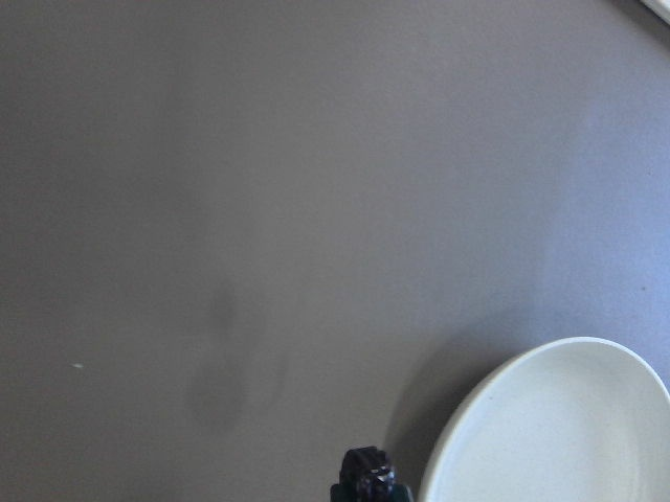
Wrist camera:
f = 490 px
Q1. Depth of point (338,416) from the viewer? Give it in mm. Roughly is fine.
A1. About 256 mm

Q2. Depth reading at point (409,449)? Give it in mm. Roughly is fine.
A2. About 270 mm

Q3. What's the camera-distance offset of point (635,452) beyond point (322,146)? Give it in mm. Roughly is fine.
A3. About 78 mm

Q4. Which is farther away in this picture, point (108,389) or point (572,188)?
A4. Point (572,188)

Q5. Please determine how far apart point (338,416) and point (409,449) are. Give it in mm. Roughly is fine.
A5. About 48 mm

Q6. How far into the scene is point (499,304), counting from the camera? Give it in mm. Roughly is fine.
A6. About 294 mm

